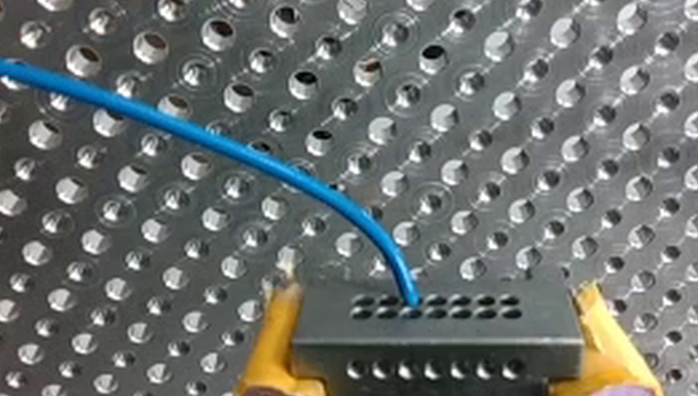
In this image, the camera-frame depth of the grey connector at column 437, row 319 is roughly 5 inches.
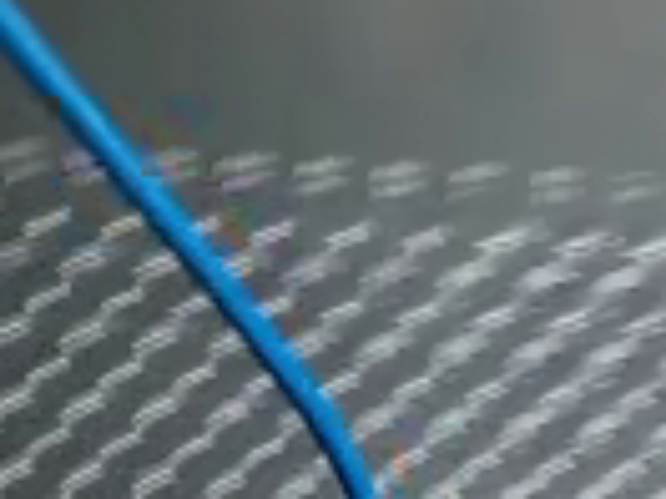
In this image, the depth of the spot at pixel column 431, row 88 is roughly 15 inches.
